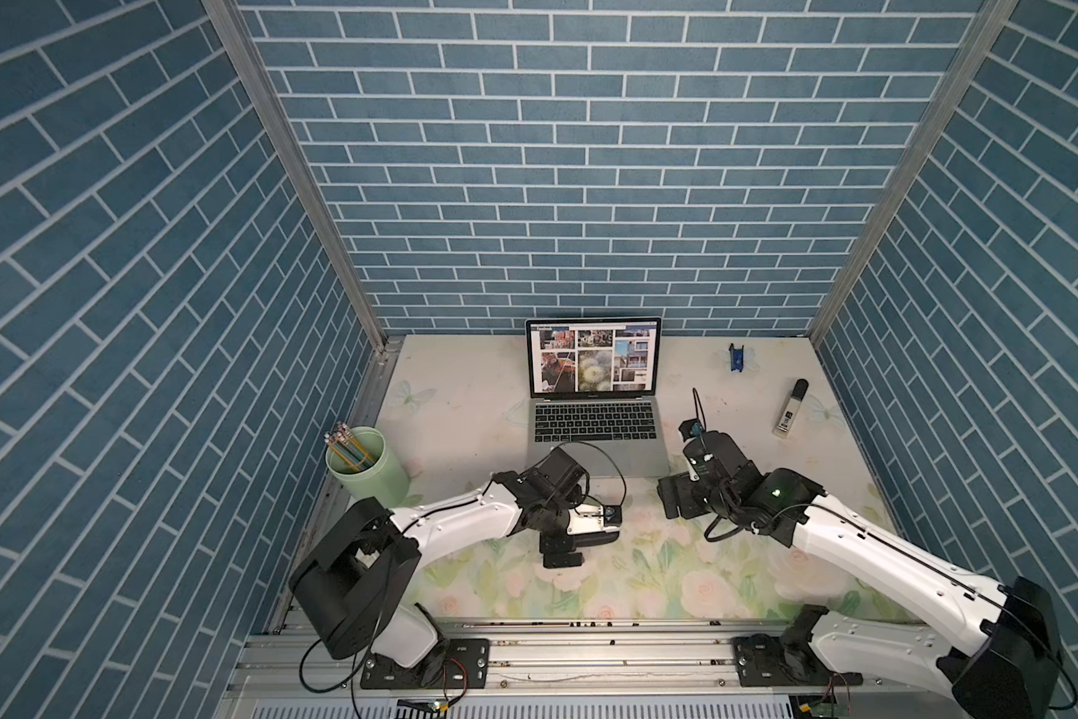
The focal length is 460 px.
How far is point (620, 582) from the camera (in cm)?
84.7
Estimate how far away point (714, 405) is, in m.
1.11
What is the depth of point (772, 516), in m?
0.54
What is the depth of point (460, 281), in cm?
112.4
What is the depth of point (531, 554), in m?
0.87
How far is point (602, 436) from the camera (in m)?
1.03
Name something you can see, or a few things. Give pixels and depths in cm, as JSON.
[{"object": "blue binder clip", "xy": [736, 352], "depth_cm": 118.1}]
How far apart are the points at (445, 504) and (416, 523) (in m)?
0.06
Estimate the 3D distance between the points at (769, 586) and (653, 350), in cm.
52.1
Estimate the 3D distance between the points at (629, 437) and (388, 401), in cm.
58.6
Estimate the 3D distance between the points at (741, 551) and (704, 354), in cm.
51.5
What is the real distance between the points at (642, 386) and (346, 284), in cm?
75.5
